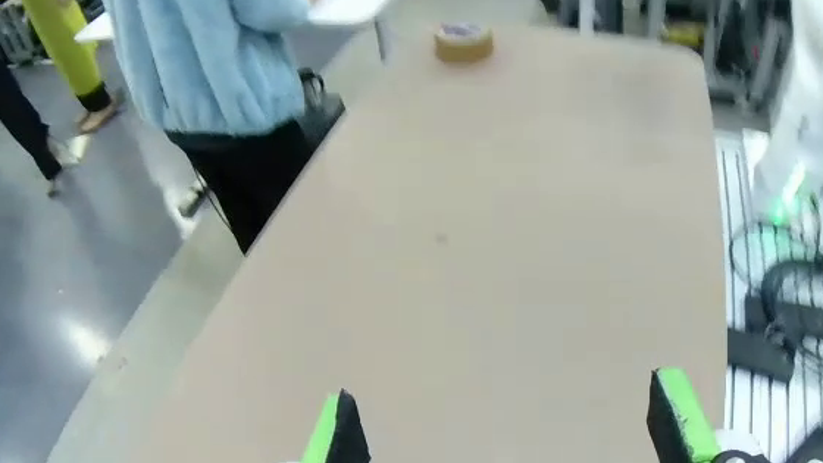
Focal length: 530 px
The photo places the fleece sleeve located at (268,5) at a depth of 77.4 cm.
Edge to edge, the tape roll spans 10.3 cm.
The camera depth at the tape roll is 87.6 cm.
